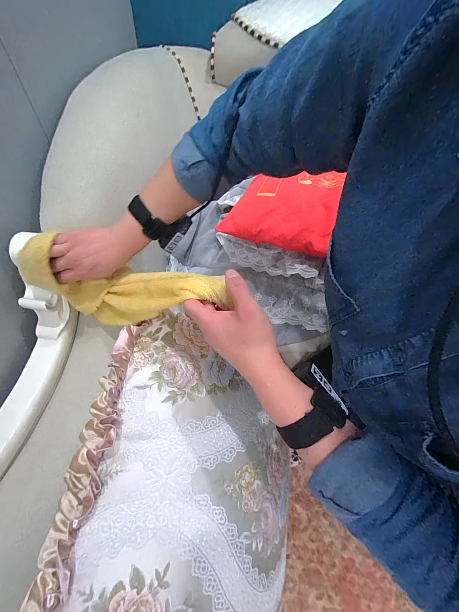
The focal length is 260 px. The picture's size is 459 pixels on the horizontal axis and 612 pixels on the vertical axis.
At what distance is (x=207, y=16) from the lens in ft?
2.07

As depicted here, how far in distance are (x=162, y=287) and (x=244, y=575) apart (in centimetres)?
41.1

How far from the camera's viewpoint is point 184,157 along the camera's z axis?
358mm

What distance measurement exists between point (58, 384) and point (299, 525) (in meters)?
0.63

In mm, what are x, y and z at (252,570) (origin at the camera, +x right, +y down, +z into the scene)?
(30, 378, 362)

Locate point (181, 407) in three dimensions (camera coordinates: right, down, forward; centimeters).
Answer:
(-7.4, 15.2, 37.9)

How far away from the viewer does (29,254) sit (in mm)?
366

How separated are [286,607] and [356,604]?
142 mm

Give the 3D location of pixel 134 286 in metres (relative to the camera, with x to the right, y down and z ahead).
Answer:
(-0.155, -0.031, 0.404)

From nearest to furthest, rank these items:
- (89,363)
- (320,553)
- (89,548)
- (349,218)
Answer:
(349,218)
(89,548)
(89,363)
(320,553)

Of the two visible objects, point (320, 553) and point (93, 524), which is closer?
point (93, 524)

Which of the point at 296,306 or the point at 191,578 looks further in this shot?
the point at 296,306

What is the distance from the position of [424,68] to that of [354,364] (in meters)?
0.22

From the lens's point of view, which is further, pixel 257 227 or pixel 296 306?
pixel 296 306

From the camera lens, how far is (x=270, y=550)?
405mm

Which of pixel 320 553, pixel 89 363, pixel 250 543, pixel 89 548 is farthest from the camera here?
pixel 320 553

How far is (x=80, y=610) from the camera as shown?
0.27 meters

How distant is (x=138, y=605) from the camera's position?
10.84 inches

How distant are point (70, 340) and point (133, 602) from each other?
1.292 feet

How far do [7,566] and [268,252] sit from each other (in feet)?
2.22

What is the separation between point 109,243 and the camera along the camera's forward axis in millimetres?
398

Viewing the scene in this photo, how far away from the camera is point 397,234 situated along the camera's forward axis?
0.21 meters

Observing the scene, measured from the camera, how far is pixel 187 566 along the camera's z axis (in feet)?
1.01
